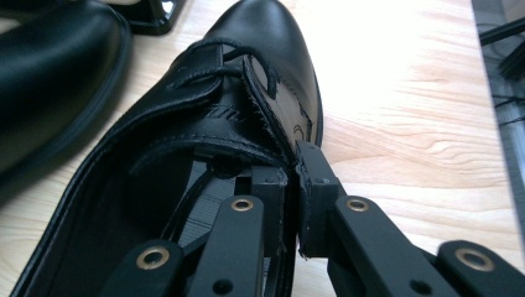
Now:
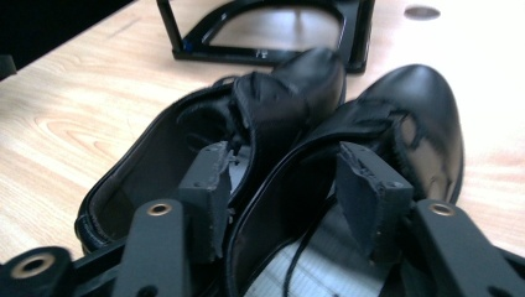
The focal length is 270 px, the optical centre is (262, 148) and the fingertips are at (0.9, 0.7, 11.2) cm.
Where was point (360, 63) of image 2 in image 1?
[163, 18]
